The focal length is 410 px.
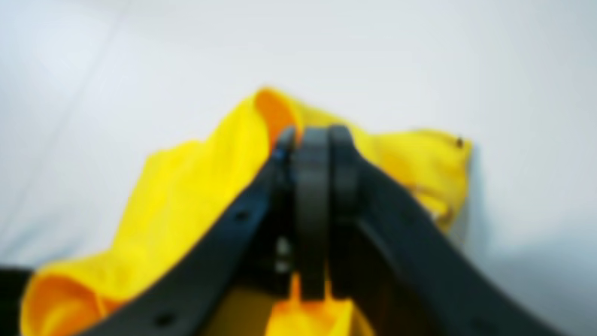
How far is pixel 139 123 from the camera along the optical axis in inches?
13.10

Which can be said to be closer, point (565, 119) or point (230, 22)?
point (565, 119)

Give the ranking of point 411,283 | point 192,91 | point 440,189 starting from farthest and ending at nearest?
point 192,91
point 440,189
point 411,283

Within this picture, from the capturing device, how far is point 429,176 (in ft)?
0.707

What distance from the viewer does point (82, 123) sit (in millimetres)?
357

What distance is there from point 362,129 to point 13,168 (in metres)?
0.310

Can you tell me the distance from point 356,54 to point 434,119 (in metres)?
0.074

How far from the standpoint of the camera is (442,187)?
215 mm

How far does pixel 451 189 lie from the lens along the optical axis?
21.8cm

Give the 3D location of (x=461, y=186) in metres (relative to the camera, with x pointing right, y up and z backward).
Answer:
(0.090, -0.010, -0.222)

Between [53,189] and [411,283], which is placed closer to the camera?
[411,283]

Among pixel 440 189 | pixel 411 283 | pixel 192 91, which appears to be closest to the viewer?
pixel 411 283

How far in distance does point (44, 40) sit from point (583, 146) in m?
0.462

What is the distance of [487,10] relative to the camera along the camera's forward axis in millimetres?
259

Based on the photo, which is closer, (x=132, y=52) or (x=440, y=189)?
(x=440, y=189)

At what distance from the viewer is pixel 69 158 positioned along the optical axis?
349 millimetres

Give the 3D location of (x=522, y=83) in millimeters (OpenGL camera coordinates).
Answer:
(131, 50, -235)

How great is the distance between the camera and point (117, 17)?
15.32 inches

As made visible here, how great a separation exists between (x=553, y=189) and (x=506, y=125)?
43 mm

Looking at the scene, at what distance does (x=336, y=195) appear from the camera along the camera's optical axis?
8.9cm

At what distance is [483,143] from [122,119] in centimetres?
27.2

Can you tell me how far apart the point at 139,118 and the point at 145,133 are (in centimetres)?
1.6

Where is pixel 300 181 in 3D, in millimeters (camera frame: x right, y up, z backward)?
(1, -3, -89)
